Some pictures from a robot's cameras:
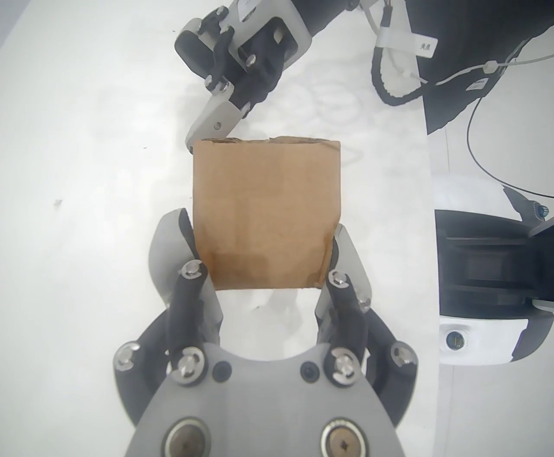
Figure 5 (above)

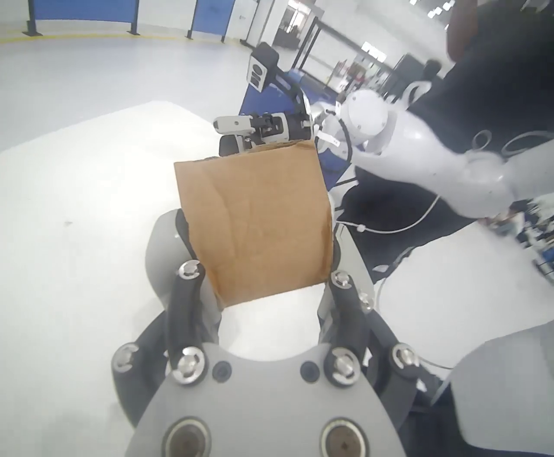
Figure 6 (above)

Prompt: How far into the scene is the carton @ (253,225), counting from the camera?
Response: 11.4 centimeters

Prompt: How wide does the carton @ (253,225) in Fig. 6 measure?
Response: 8.0 centimeters

